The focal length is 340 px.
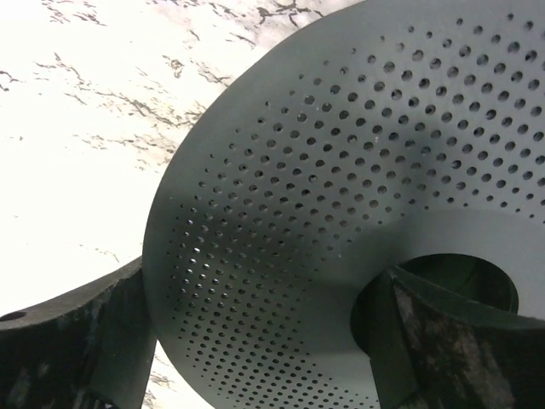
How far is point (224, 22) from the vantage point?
133 mm

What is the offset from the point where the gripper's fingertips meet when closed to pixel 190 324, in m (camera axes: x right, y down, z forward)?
(-0.023, 0.021, -0.033)

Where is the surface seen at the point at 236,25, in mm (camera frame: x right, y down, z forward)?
(-16, -73, 134)

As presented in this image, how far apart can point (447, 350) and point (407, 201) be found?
0.127 ft

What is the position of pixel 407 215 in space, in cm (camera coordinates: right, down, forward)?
(3.7, 0.2, 9.3)

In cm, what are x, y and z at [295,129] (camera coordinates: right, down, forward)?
(0.5, -2.0, 8.5)

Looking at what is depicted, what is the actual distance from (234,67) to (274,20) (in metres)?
0.024

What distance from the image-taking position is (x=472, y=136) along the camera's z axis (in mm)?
83

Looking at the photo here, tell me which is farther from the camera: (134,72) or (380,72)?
(134,72)

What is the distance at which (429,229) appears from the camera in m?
0.094

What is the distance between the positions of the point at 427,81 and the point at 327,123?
26 mm

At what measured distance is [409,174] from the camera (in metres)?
0.088

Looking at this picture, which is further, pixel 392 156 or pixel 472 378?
pixel 392 156

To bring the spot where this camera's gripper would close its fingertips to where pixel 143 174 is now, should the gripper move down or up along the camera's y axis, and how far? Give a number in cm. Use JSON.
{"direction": "up", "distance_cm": 3.6}

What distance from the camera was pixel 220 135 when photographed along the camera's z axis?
0.086 metres

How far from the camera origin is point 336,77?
79 millimetres

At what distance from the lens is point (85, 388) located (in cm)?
8.0

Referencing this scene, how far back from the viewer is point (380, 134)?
0.276 feet

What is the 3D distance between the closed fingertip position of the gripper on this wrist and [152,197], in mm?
68

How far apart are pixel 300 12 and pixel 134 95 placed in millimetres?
80

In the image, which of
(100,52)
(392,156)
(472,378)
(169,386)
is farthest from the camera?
(169,386)

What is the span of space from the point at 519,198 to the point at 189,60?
0.129 meters

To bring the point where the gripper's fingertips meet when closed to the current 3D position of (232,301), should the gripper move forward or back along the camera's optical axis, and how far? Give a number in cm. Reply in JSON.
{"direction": "back", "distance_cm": 3.9}

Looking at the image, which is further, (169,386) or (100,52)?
(169,386)

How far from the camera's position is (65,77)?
0.148 meters

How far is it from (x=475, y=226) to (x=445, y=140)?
2.7 cm

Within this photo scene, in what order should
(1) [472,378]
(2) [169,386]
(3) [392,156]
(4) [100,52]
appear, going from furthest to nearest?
(2) [169,386]
(4) [100,52]
(3) [392,156]
(1) [472,378]
